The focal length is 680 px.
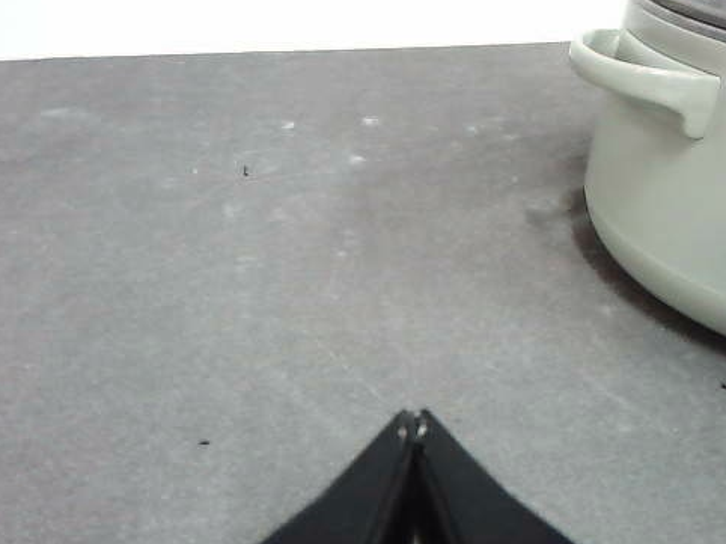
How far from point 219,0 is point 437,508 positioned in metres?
0.67

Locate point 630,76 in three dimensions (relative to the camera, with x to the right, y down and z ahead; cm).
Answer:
(10.1, -7.4, 25.6)

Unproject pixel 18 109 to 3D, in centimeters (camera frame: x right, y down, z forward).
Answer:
(-27.5, -13.0, 57.9)

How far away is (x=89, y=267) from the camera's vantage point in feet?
1.23

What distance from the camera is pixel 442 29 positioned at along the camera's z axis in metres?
0.71

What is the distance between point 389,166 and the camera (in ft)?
1.56

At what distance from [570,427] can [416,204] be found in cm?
19.7

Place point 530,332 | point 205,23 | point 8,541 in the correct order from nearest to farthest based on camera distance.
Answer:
point 8,541, point 530,332, point 205,23

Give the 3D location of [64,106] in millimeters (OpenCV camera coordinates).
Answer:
(-242, -134, 584)

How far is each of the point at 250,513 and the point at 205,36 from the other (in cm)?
56.8

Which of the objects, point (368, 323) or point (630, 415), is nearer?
point (630, 415)

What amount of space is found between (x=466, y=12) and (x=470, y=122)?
221mm

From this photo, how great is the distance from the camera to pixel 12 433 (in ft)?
0.91

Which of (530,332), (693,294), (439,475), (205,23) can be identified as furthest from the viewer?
(205,23)

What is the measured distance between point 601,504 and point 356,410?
0.10m

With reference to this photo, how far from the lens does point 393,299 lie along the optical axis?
344mm

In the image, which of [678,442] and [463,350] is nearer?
[678,442]

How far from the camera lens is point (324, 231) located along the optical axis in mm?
403

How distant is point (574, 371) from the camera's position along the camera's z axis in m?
0.29

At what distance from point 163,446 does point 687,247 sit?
0.749 ft

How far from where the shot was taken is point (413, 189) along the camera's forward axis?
445 mm

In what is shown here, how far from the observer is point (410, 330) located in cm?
32.2
